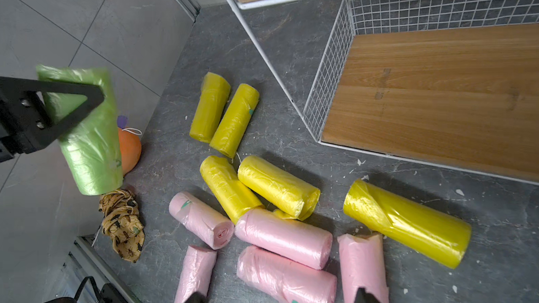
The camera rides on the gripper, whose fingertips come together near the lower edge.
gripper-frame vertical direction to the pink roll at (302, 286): Down.
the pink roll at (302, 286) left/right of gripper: Right.
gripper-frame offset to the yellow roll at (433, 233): Right: 15.7 cm / down: 7.5 cm / forward: 12.9 cm.
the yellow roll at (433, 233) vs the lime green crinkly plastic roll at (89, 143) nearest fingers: The yellow roll.
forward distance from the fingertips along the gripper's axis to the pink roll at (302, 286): 13.4 cm.
